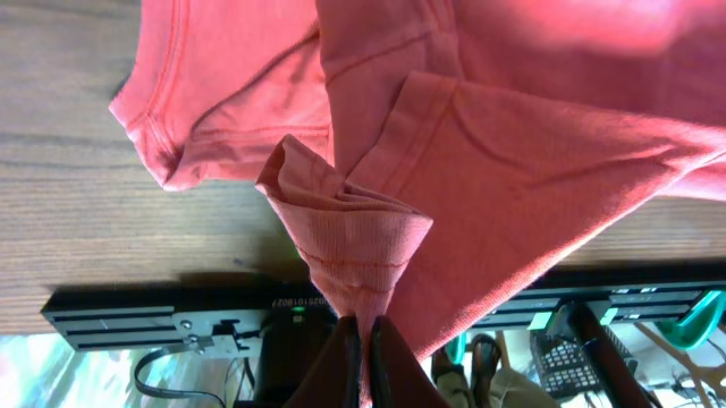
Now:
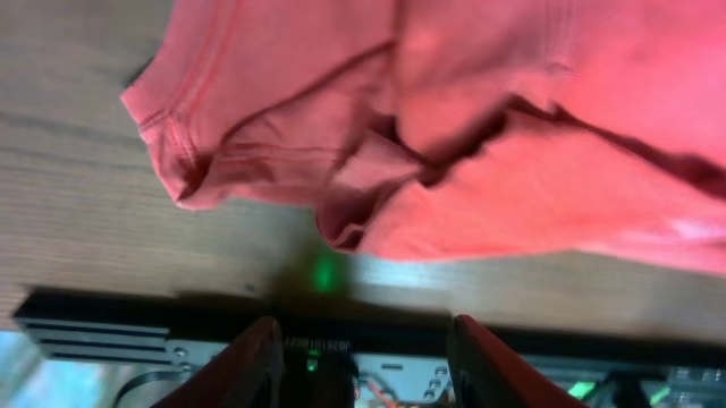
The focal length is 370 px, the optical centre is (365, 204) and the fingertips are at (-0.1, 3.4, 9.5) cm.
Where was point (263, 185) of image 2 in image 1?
[229, 163]
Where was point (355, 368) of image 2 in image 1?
[335, 317]
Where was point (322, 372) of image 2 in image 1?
[307, 324]
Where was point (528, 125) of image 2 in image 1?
[424, 86]
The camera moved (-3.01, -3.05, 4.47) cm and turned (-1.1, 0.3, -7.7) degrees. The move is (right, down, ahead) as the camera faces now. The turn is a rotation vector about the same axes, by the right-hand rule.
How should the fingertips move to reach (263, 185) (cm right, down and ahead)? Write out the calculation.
In image 1: (229, 163)
Lens distortion: small
With the camera's turn undone = (229, 163) rotated by (1.1, -0.3, 7.7) degrees = (234, 138)
Shift in y = 138 - 185 = -47 px
Pixels from centre = 138 - 204 = -66 px
Depth = (focal length * move down - pixels from centre * move ahead) / shift = (370 * (-3.05) - (-66) * 4.47) / (-47) = (-1128.5 - (-295.02)) / (-47) = -833.48 / (-47) = 17.7 cm
Right of the camera = (x - centre x) * depth / focal length = (263 - 365) * 17.7 / 370 = -4.9 cm
Down from the camera = (y - centre y) * depth / focal length = (185 - 204) * 17.7 / 370 = -0.9 cm
Offset = (right, down, depth) - fingertips = (-4.9, -0.9, 17.7) - (-0.1, 3.4, 9.5) = (-4.8, -4.3, 8.2) cm
If I closed now, would that point be between the fingertips? no
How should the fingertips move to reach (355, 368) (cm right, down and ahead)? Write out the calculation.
In image 1: (335, 317)
Lens distortion: small
With the camera's turn undone = (335, 317) rotated by (1.1, -0.3, 7.7) degrees = (319, 304)
Shift in y = 304 - 368 = -64 px
Pixels from centre = 304 - 204 = 100 px
Depth = (focal length * move down - pixels from centre * move ahead) / shift = (370 * (-3.05) - 100 * 4.47) / (-64) = (-1128.5 - 447) / (-64) = -1575.5 / (-64) = 24.6 cm
Right of the camera ~ -0.7 cm
Down from the camera ~ 11.1 cm
Offset = (right, down, depth) - fingertips = (-0.7, 11.1, 24.6) - (-0.1, 3.4, 9.5) = (-0.6, 7.7, 15.1) cm
If I closed now, would that point be between the fingertips? no
